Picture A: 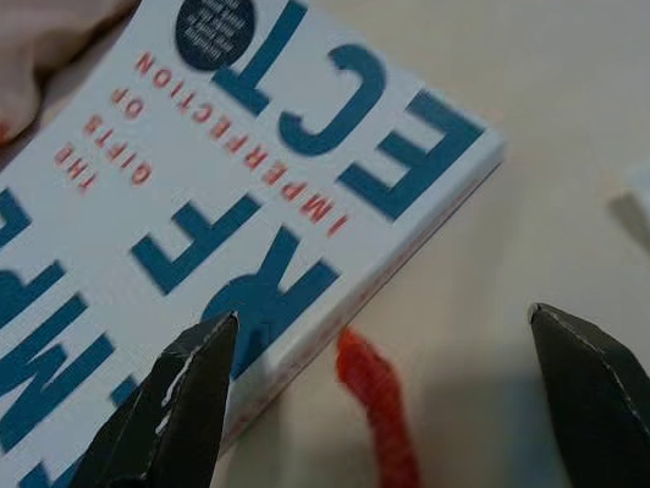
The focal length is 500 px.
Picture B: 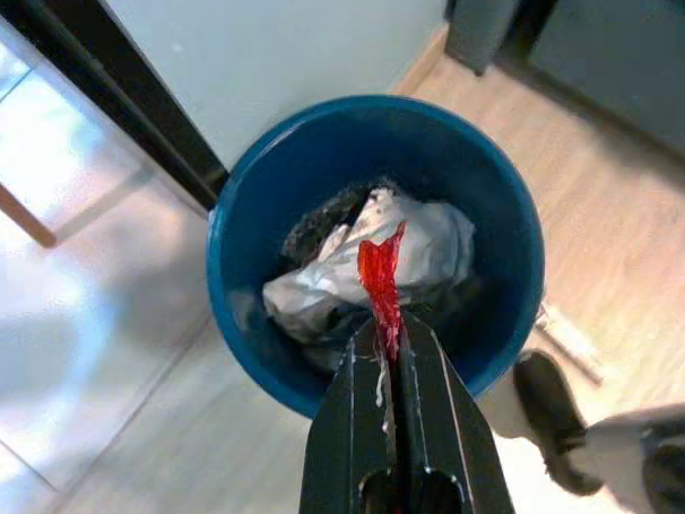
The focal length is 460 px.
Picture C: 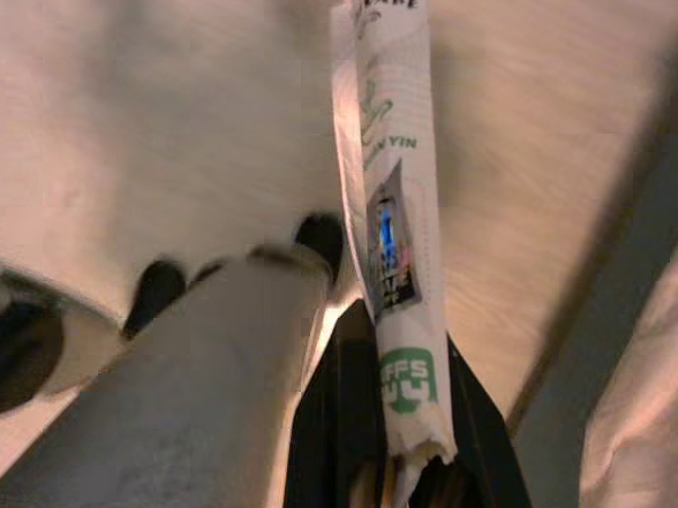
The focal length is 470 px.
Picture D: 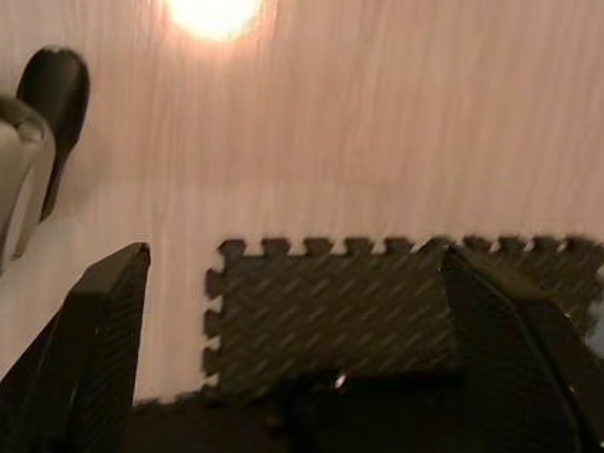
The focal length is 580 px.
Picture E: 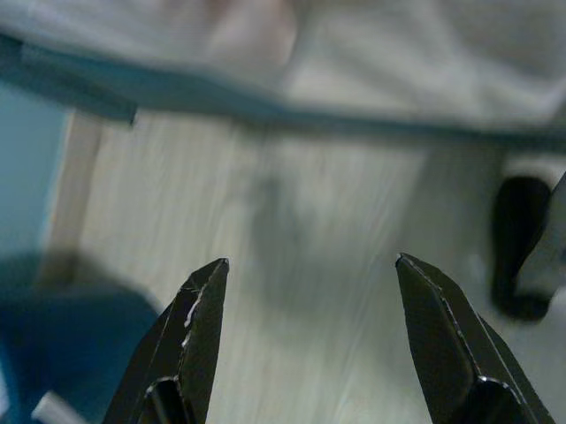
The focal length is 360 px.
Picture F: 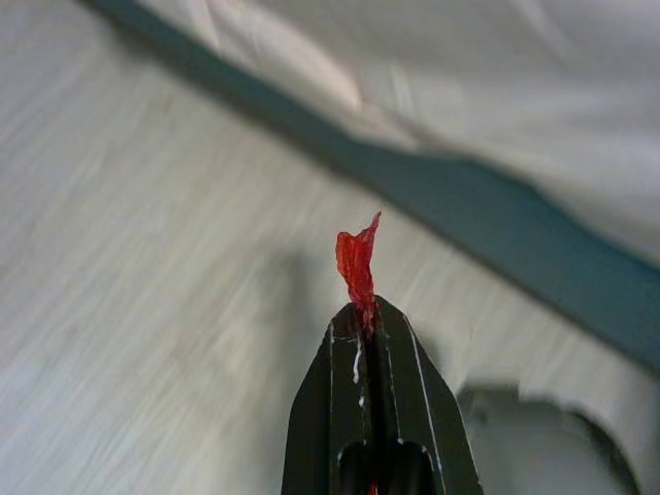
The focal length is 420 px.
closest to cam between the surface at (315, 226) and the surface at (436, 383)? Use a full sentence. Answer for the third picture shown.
Of the surface at (315, 226) and the surface at (436, 383), the one in front from the camera's view is the surface at (436, 383).
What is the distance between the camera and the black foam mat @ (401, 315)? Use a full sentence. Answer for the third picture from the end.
Relative to the camera, the black foam mat @ (401, 315) sits at a depth of 72.1 centimeters.
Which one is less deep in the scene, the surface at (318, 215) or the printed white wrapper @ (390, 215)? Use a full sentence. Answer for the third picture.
Between the surface at (318, 215) and the printed white wrapper @ (390, 215), the one closer to the camera is the printed white wrapper @ (390, 215).
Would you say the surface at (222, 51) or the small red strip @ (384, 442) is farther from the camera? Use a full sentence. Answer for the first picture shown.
Comparing the surface at (222, 51) with the small red strip @ (384, 442), the object at greater depth is the surface at (222, 51).
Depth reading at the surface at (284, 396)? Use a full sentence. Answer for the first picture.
Judging by eye, the surface at (284, 396) is 12.6 centimeters from the camera.
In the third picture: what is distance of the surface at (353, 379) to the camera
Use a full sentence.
Along the camera's viewing axis, the surface at (353, 379) is 7.3 centimeters out.
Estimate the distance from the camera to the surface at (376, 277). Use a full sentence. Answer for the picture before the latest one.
The surface at (376, 277) lies at roughly 51.1 centimeters from the camera.
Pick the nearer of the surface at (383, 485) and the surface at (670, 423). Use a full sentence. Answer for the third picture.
Comparing how far the surface at (383, 485) and the surface at (670, 423) are from the camera, the nearer is the surface at (383, 485).
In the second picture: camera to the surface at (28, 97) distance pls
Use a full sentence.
The photo places the surface at (28, 97) at a depth of 82.2 centimeters.
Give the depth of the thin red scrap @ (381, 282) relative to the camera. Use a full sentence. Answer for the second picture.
The z-distance from the camera to the thin red scrap @ (381, 282) is 9.7 centimeters.
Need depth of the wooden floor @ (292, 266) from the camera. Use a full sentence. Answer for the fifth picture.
The z-distance from the camera to the wooden floor @ (292, 266) is 55.7 centimeters.
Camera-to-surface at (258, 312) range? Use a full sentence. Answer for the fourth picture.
The photo places the surface at (258, 312) at a depth of 67.3 centimeters.
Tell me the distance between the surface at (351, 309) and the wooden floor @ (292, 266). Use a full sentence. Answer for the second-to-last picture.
The wooden floor @ (292, 266) lies at a distance from the surface at (351, 309) of about 10.9 centimeters.
